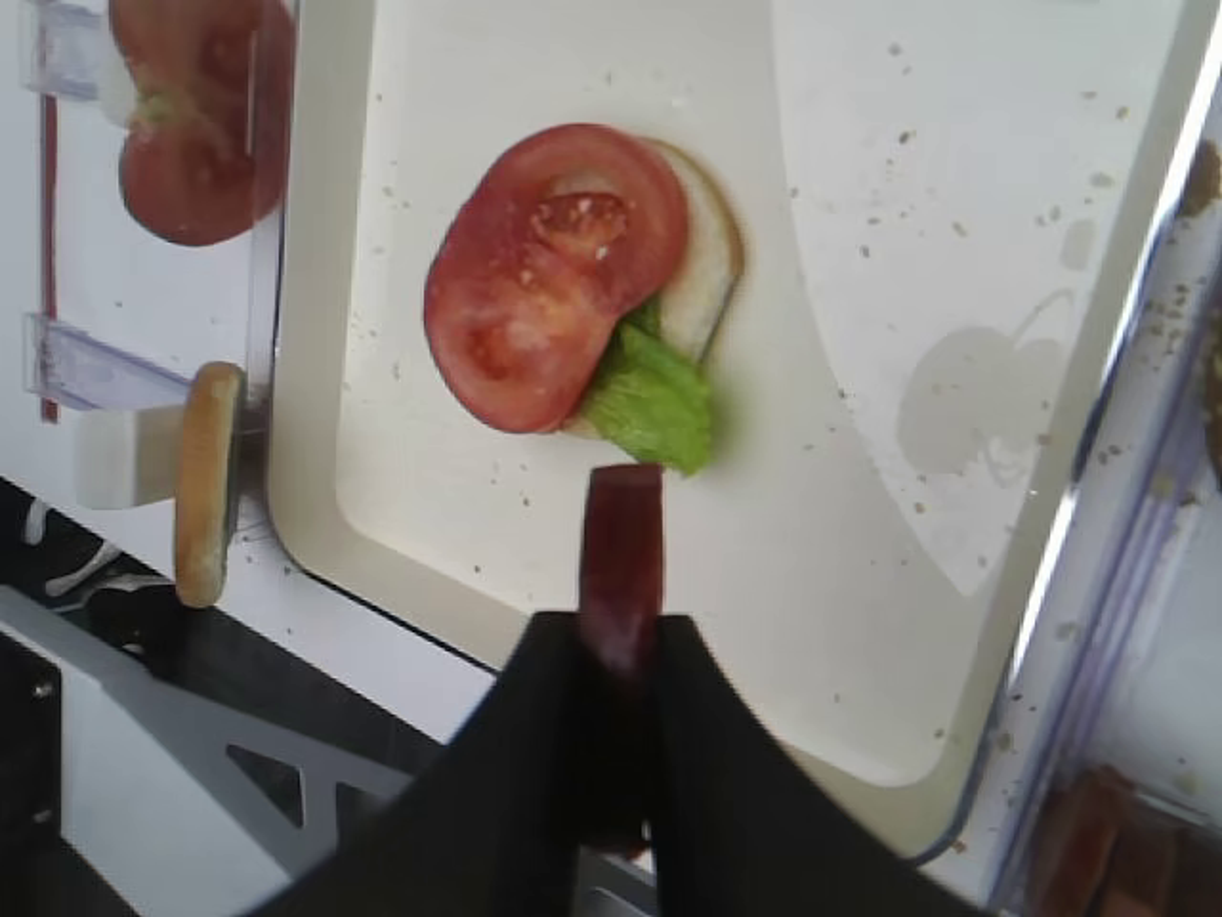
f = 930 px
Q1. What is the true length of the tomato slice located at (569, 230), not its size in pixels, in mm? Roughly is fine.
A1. I'd guess 90 millimetres.

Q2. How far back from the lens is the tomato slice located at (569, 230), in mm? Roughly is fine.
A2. Around 259 millimetres.

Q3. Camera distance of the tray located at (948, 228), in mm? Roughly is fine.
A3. 232 millimetres.

